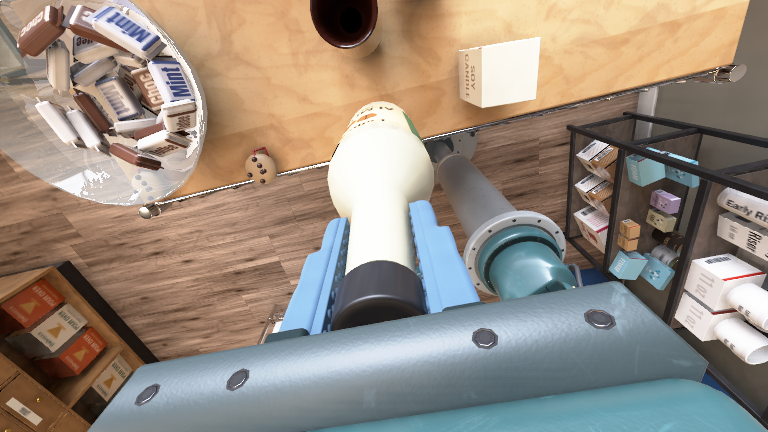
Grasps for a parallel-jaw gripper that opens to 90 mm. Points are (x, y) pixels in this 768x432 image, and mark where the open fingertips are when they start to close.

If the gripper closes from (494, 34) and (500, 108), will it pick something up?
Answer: Yes

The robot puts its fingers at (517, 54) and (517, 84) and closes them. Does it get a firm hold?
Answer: No

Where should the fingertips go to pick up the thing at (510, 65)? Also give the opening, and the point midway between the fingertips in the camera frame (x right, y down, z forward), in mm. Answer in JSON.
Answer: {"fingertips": [[498, 113], [499, 28]], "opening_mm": 89, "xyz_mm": [132, -163, 338]}

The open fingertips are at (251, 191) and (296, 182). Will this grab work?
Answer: No

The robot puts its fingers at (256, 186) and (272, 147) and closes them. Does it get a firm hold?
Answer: Yes

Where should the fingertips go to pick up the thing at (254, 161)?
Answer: [[244, 148], [279, 183]]

